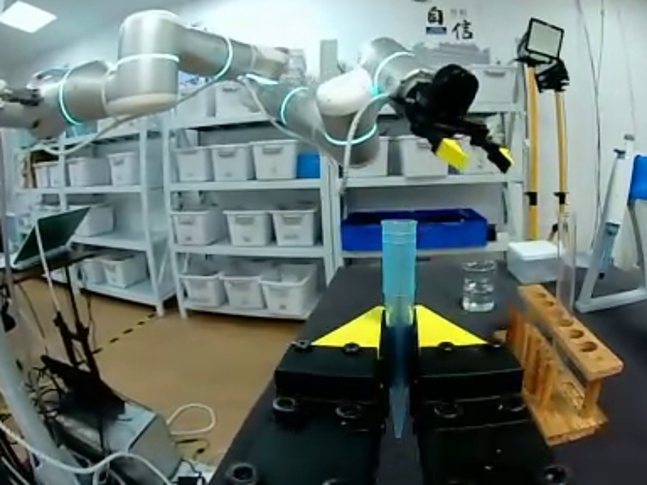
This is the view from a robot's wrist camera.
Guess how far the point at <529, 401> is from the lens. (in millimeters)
302 mm.
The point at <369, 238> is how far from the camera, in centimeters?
204.5 cm.
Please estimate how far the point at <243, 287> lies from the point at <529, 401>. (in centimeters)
213.1 cm.
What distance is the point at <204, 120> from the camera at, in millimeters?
2186 mm.
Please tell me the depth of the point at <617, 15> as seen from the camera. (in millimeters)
1762 mm.
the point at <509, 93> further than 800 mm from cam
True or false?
True.
